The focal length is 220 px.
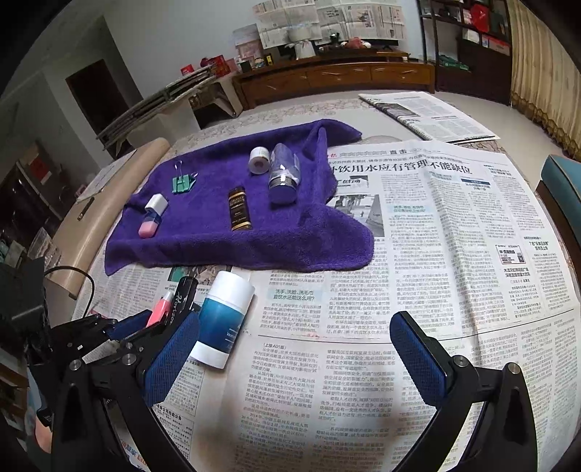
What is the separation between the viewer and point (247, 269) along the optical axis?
0.703ft

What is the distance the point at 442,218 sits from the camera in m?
0.191

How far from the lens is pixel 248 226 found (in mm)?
233

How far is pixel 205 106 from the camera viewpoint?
1.856 meters

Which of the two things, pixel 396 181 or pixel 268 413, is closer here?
pixel 268 413

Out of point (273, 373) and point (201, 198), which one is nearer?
point (273, 373)

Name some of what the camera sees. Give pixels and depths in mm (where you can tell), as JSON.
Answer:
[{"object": "wooden cabinet", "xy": [334, 80], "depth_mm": 1529}, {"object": "folded newspaper", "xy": [429, 116], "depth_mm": 318}, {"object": "blue chair", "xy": [563, 182]}]

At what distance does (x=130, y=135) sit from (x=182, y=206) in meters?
1.599

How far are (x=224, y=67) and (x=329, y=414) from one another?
97.48 inches

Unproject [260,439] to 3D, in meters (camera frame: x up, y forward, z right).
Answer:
(-0.143, 0.121, -0.026)

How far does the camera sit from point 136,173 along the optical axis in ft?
1.453

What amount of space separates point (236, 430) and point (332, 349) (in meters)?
0.103

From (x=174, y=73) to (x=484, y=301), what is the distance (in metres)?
3.072

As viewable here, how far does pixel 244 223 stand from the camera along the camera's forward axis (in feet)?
0.769

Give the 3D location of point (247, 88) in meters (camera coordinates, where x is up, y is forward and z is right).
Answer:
(1.487, 1.665, -0.437)

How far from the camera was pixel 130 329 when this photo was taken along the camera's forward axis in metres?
0.176

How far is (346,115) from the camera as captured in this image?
0.373 metres
